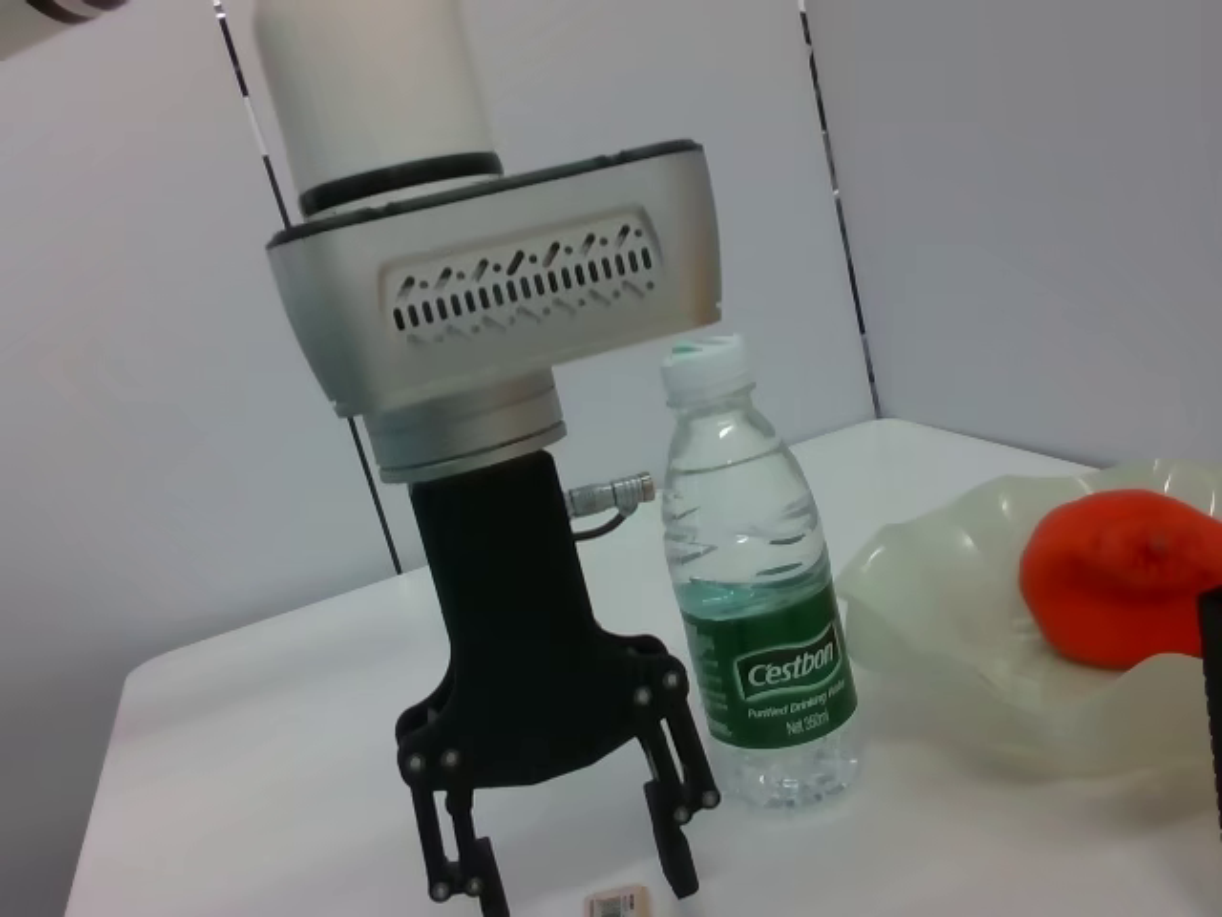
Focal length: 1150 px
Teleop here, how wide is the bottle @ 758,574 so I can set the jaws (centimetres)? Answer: I'd put it at 5.8 centimetres.
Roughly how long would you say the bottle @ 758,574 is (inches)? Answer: That's around 7.0 inches.
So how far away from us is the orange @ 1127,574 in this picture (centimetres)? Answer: I'd say 45.6 centimetres.
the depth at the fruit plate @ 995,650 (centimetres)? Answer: Maybe 51.3 centimetres.
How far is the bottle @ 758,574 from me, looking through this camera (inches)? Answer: The bottle @ 758,574 sits about 16.4 inches away.
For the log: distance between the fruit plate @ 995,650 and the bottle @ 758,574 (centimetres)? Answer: Best guess: 15.6 centimetres.
